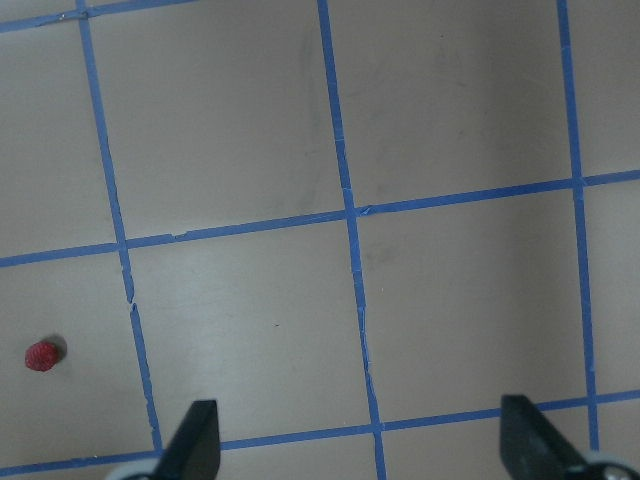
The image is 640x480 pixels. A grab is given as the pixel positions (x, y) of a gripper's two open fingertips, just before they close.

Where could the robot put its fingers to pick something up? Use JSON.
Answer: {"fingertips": [[33, 333], [61, 373]]}

